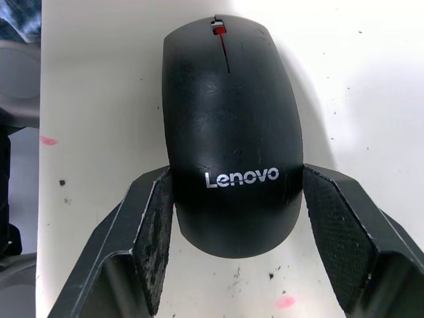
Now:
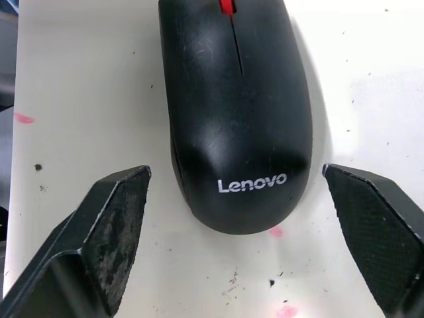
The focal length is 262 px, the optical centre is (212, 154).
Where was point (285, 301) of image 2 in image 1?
[283, 292]
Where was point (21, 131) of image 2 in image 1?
[46, 152]
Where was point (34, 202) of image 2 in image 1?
[60, 213]
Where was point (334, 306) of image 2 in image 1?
[327, 295]
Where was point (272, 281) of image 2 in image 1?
[271, 275]
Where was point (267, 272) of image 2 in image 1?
[266, 267]
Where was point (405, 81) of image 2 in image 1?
[381, 93]
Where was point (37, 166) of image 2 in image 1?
[61, 182]
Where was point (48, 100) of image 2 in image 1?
[69, 124]
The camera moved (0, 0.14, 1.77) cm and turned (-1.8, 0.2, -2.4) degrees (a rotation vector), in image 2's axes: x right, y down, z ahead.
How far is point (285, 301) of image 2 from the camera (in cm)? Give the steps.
In image 1: (283, 292)
Lens distortion: small
Without the rotation = (283, 292) rotated by (1.8, -0.2, 2.4) degrees = (275, 284)
Disparity in y = 284 − 301 = -17 px
Pixels from centre = 284 − 154 = 130 px
Depth = (focal length × move down − pixels from centre × move ahead) ÷ disparity = (262 × 0.14 − 130 × 1.77) ÷ (-17) = (36.68 − 230.1) ÷ (-17) = -193.42 ÷ (-17) = 11.4 cm
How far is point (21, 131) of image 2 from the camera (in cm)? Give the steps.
In image 1: (46, 152)
Lens distortion: small
Without the rotation = (46, 152) rotated by (1.8, -0.2, 2.4) degrees = (45, 137)
Disparity in x = 45 − 21 = 24 px
Pixels from centre = 45 − 212 = -167 px
Depth = (focal length × move right − pixels from centre × move ahead) ÷ disparity = (262 × 0 − (-167) × 1.77) ÷ 24 = (0 − (-295.59)) ÷ 24 = 295.59 ÷ 24 = 12.3 cm
